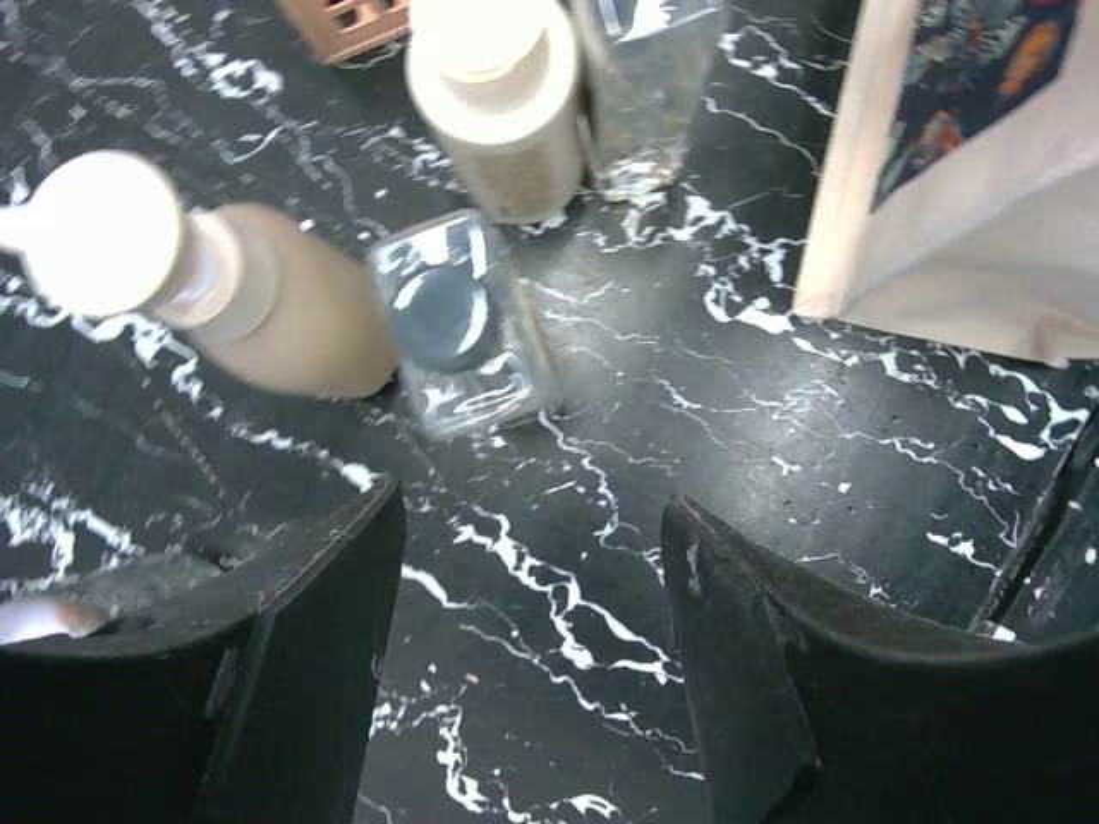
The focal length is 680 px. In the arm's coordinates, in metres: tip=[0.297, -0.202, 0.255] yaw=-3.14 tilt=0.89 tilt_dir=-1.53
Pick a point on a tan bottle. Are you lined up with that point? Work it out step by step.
Tan bottle: at (493, 64)
Spot straight below the gripper: (558, 457)
Gap right in the image ≈ -0.020 m
Gap up in the image ≈ 0.145 m
Image right, in the arm's axes = (cos(yaw), sin(yaw)) = (cos(-3.14), sin(-3.14)) = (-1.000, -0.002)
Image up, in the arm's axes = (-sin(yaw), cos(yaw)) = (0.002, -1.000)
Move = gap right × image right + gap up × image up = -0.020 × (-1.000, -0.002) + 0.145 × (0.002, -1.000) = (0.020, -0.145) m
New position = tip + move = (0.297, -0.202) + (0.020, -0.145) = (0.317, -0.347) m
Distance to move = √(0.020² + (-0.145)²) = 0.146 m
Lined up (within 0.02 m)? 0.146 ≥ 0.02, so no
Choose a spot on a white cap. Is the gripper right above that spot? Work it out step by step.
White cap: at (100, 232)
Spot straight below the gripper: (558, 457)
Gap right in the image ≈ -0.128 m
Gap up in the image ≈ 0.073 m
Image right, in the arm's axes = (cos(yaw), sin(yaw)) = (cos(-3.14), sin(-3.14)) = (-1.000, -0.002)
Image up, in the arm's axes = (-sin(yaw), cos(yaw)) = (0.002, -1.000)
Move = gap right × image right + gap up × image up = -0.128 × (-1.000, -0.002) + 0.073 × (0.002, -1.000) = (0.128, -0.073) m
New position = tip + move = (0.297, -0.202) + (0.128, -0.073) = (0.425, -0.275) m
Distance to move = √(0.128² + (-0.073)²) = 0.147 m
Lined up (within 0.02 m)? 0.147 ≥ 0.02, so no
